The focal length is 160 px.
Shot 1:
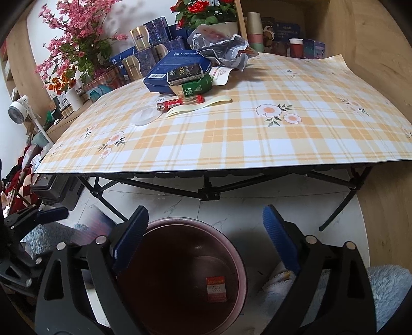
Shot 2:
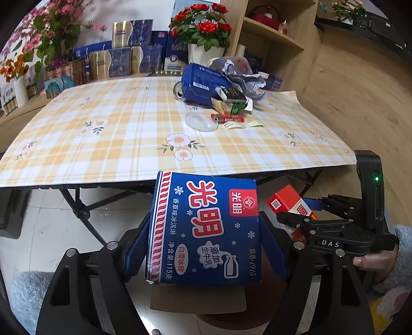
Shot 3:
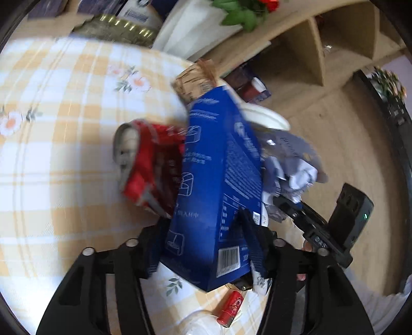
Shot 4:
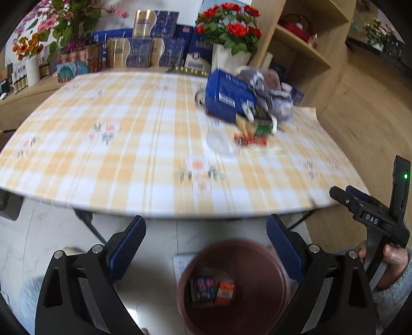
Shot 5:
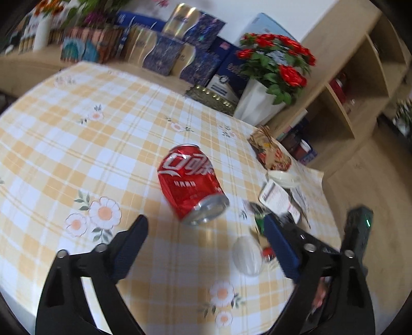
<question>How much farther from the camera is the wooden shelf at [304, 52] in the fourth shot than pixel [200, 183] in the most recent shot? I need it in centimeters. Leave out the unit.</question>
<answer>36.5</answer>
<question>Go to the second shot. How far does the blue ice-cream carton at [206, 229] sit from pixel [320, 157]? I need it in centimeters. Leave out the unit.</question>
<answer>37.5</answer>
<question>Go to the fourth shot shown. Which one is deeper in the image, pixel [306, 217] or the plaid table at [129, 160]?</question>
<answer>pixel [306, 217]</answer>
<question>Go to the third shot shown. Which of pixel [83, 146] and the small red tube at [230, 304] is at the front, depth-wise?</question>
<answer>pixel [83, 146]</answer>
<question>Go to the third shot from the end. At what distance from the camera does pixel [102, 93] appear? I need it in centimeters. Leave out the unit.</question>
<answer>13.4</answer>
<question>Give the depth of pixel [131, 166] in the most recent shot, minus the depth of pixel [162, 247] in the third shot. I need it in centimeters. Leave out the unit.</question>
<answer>11.7</answer>
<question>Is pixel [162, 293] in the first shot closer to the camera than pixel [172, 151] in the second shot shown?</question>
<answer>no</answer>
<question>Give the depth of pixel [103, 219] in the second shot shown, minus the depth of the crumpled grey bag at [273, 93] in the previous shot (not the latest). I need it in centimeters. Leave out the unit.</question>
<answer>23.5</answer>
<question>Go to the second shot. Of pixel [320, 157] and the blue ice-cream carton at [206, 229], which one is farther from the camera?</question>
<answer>pixel [320, 157]</answer>
